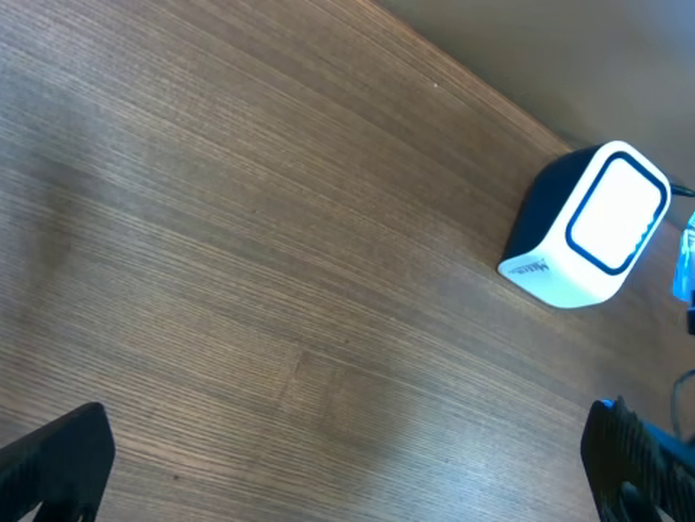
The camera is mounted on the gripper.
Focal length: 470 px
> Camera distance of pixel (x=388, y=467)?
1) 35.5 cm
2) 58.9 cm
1
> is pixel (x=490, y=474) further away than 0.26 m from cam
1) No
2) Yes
2
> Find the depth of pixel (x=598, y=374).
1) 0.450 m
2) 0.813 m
1
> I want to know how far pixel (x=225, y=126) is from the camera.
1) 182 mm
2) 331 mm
2
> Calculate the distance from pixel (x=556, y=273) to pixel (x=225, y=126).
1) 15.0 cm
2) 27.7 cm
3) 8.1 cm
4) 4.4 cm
2
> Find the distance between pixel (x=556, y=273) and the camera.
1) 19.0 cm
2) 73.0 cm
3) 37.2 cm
3
